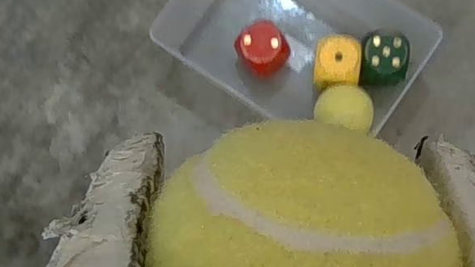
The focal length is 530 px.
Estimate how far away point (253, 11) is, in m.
0.643
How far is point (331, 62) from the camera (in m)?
0.573
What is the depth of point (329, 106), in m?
0.564
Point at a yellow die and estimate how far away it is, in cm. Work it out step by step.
Position in the image: (338, 52)
Endpoints: (337, 34), (337, 84)
Apparent size = 84 - 34 = 50 px
Real size ≈ 5.5 cm
Distance from the camera = focal length × real size / apparent size = 530 × 5.5 / 50 = 58.3 cm
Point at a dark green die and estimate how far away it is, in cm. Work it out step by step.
Position in the image: (385, 44)
Endpoints: (384, 29), (384, 84)
Apparent size = 84 - 29 = 55 px
Real size ≈ 5.9 cm
Distance from the camera = focal length × real size / apparent size = 530 × 5.9 / 55 = 56.9 cm
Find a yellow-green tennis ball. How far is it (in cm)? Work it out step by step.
Position in the image: (345, 103)
Endpoints: (318, 99), (373, 112)
Apparent size = √((373 - 318)² + (112 - 99)²) = 57 px
Real size ≈ 6.0 cm
Distance from the camera = focal length × real size / apparent size = 530 × 6.0 / 57 = 55.8 cm
